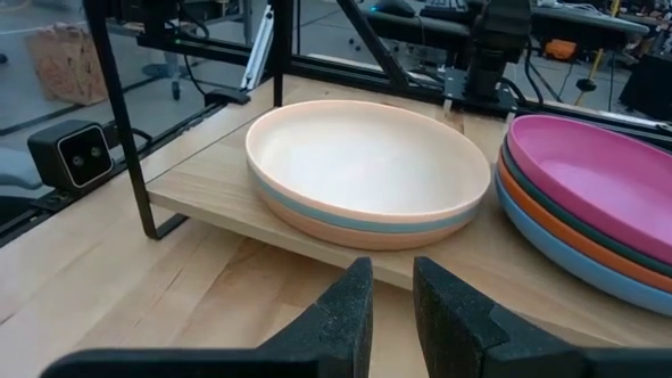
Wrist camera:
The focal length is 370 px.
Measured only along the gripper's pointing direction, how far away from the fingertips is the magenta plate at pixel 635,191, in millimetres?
196 mm.

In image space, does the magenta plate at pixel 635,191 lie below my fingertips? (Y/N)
N.

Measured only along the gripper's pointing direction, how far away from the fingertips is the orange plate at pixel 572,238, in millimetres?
99 mm.

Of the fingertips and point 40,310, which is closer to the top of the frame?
The fingertips.

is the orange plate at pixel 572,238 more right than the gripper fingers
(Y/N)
Y.

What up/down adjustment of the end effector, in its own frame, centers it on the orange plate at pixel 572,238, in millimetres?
38 mm down.

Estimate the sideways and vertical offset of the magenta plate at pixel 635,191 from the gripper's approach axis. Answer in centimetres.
21.9 cm right, 4.1 cm down.

